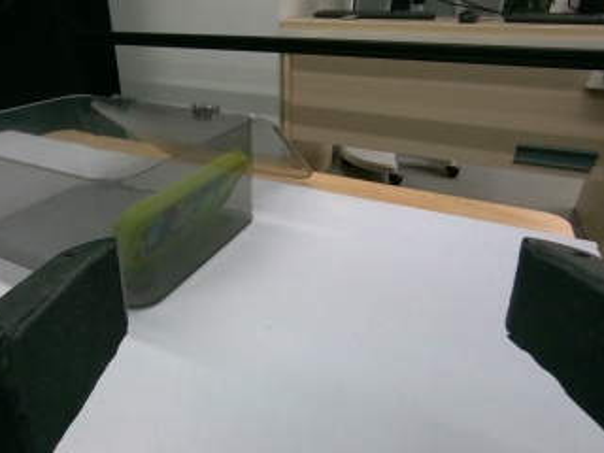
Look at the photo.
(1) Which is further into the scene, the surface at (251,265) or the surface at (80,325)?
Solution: The surface at (251,265).
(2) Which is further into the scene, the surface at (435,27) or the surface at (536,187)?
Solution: The surface at (536,187).
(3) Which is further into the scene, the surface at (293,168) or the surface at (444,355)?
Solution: The surface at (293,168).
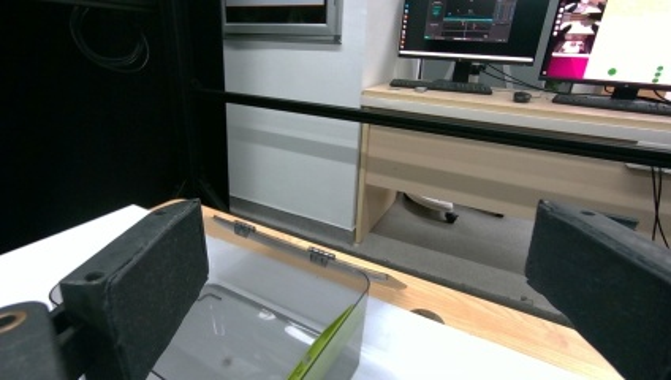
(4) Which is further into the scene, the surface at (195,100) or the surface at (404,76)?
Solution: The surface at (404,76).
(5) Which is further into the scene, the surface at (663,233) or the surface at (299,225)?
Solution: The surface at (299,225).
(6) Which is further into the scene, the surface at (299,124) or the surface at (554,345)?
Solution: The surface at (299,124).
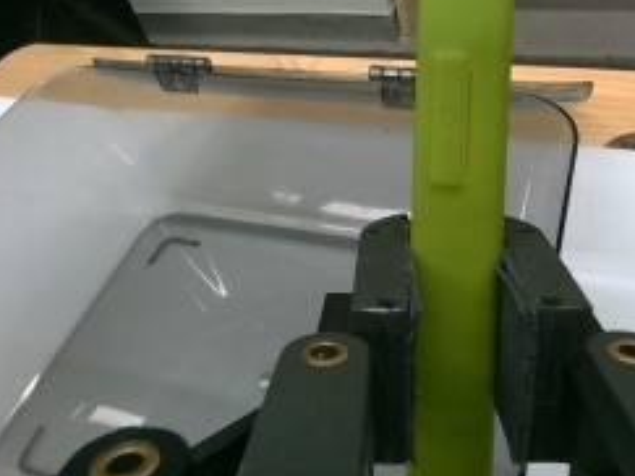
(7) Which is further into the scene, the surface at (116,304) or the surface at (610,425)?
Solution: The surface at (116,304).
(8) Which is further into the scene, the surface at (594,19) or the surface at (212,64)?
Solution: The surface at (594,19).
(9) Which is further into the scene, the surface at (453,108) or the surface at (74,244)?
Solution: The surface at (74,244).
